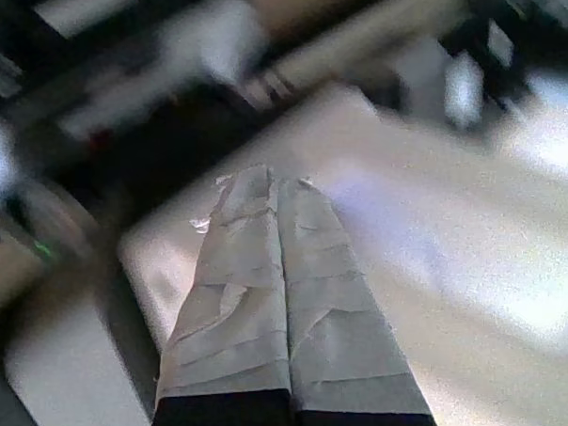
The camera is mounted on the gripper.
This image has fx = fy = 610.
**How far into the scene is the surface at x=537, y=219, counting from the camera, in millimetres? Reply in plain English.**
Relative to the camera, the surface at x=537, y=219 sits at a depth of 310 millimetres.

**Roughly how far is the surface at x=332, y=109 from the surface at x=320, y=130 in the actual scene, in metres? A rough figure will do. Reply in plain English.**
From the surface at x=332, y=109 to the surface at x=320, y=130 it is 0.02 metres.

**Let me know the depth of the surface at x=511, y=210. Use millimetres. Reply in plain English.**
The camera is separated from the surface at x=511, y=210 by 315 millimetres.

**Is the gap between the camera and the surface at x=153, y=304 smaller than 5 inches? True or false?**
False

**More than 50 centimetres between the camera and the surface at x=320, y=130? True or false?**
False

